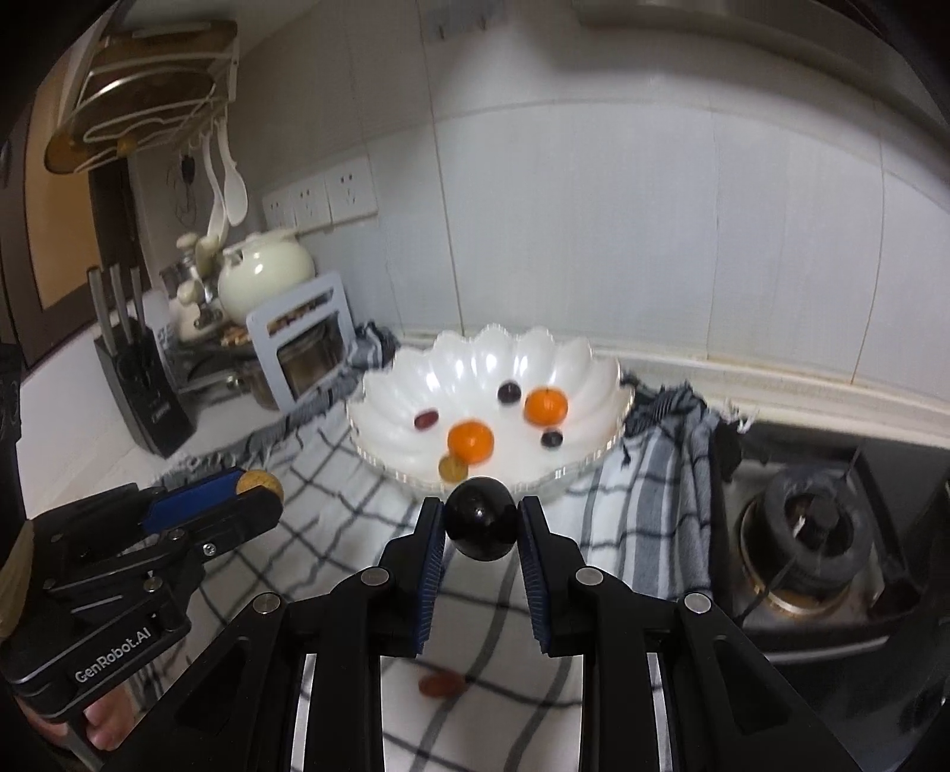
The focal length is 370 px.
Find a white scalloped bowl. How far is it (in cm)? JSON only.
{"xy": [456, 379], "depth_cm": 45.8}
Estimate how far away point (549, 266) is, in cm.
42.2
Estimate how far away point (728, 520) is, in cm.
25.3
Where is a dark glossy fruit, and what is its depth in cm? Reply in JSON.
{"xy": [480, 508], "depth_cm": 11.3}
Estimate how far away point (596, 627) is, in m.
0.062
